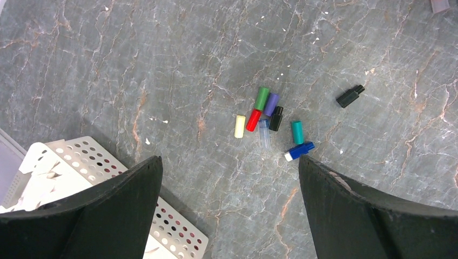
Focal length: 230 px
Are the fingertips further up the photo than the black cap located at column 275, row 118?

no

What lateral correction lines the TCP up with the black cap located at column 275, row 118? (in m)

right by 0.061 metres

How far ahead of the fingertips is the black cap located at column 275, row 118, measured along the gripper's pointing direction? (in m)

0.131 metres

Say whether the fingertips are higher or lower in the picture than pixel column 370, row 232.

higher

